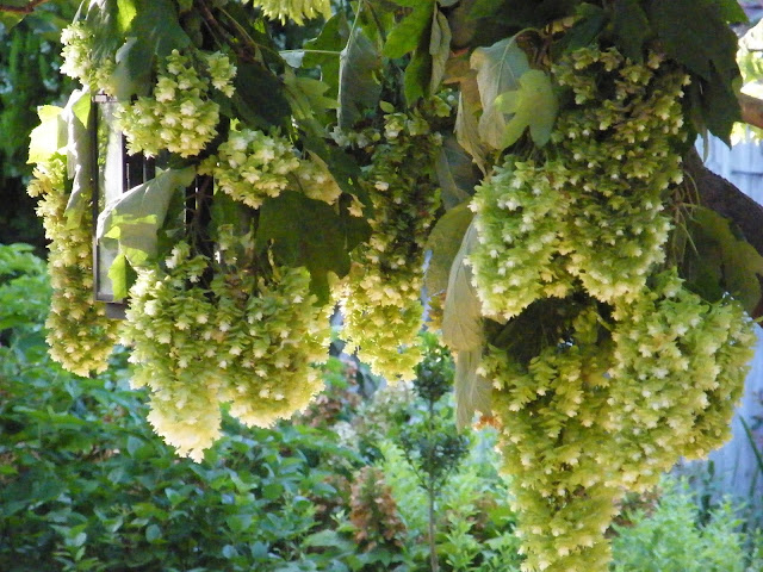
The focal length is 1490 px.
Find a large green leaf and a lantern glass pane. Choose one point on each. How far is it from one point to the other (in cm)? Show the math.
Large green leaf: at (466, 333), depth ≈ 135.8 cm
Lantern glass pane: at (107, 190), depth ≈ 148.0 cm
Difference in the image plane ≈ 37.5 cm
Depth difference = 148.0 - 135.8 = 12.2 cm
Straight-line distance = √(difference in the image plane² + depth difference²) = √(37.5² + 12.2²) = 39.4 cm
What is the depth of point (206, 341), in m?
1.35
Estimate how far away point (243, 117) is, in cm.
138.0
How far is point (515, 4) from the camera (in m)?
1.32
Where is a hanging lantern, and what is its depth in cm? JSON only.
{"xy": [110, 190], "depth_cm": 147.6}
